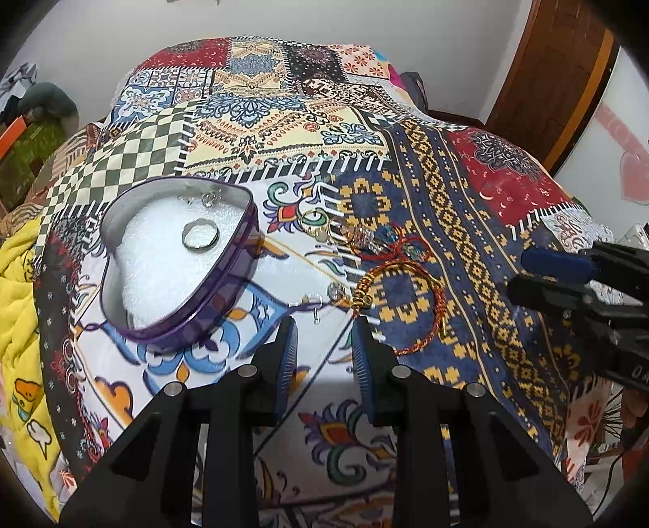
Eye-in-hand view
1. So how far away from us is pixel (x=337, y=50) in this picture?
Somewhere near 51.1 centimeters.
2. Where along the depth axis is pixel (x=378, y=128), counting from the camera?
It's roughly 22.3 centimeters from the lens.
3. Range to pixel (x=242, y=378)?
Maybe 7.2 centimeters.
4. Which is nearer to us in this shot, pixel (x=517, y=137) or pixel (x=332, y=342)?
Pixel (x=332, y=342), by the look of it.
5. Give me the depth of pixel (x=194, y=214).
Around 12.9 centimeters.
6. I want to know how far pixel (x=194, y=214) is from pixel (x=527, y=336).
They're about 23.9 centimeters apart.
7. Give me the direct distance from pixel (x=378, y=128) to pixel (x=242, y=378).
About 24.3 centimeters apart.
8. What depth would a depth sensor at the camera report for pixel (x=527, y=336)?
That's 13.2 centimeters.
